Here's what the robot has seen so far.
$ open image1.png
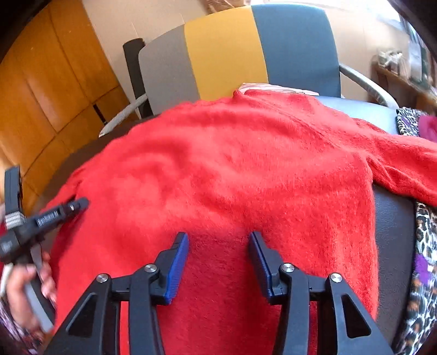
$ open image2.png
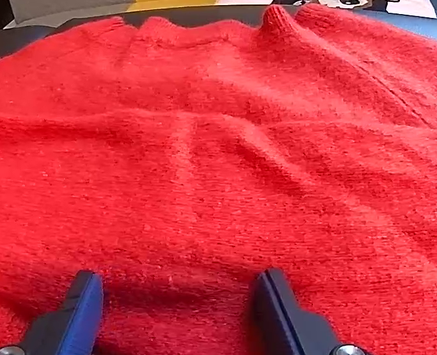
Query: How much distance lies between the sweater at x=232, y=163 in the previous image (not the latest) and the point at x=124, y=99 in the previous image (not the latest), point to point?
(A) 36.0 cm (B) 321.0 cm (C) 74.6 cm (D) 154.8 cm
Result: D
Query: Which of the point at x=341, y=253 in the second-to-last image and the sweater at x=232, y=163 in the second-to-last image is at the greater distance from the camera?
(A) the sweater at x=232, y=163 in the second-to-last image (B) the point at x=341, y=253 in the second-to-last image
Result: A
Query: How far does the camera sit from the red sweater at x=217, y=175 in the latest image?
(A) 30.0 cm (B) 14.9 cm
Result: B
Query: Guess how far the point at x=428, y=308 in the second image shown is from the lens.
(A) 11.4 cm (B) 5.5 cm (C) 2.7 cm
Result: A
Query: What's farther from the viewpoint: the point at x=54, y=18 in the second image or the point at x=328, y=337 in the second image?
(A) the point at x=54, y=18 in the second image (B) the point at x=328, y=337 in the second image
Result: A
